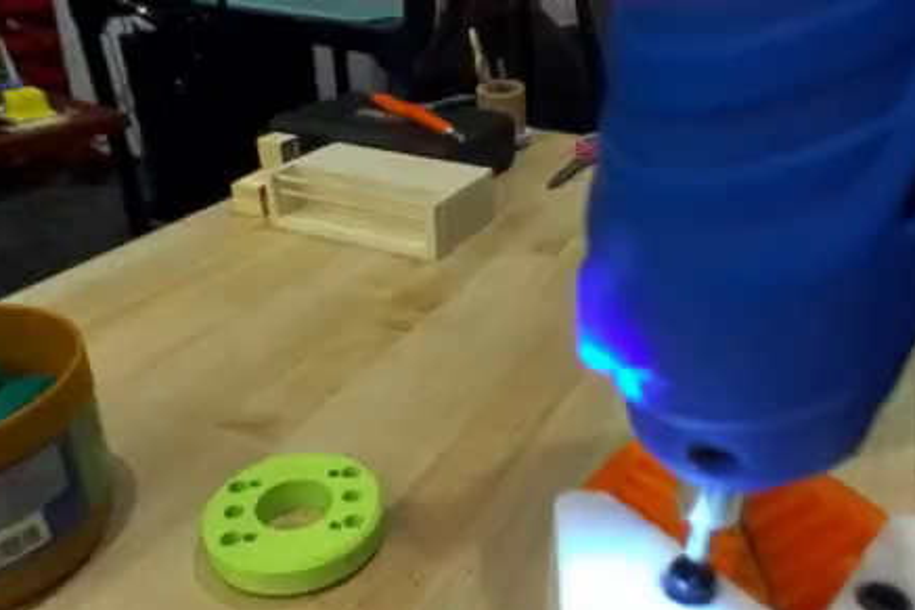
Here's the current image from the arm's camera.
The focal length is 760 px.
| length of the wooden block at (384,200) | 22 centimetres |
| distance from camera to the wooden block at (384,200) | 69 centimetres |
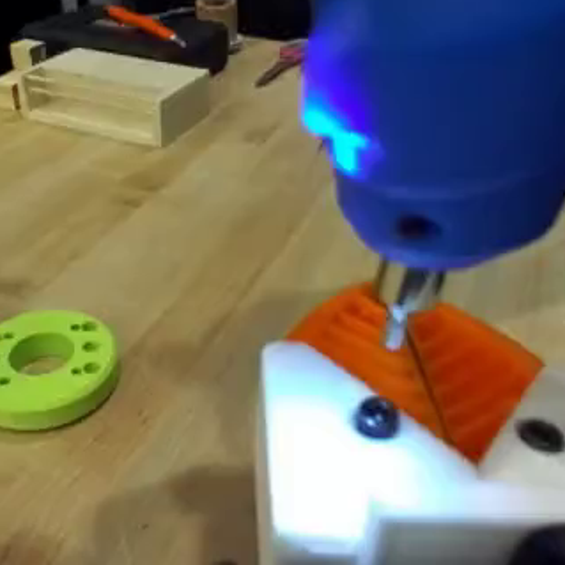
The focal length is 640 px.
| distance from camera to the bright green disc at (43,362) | 40 centimetres |
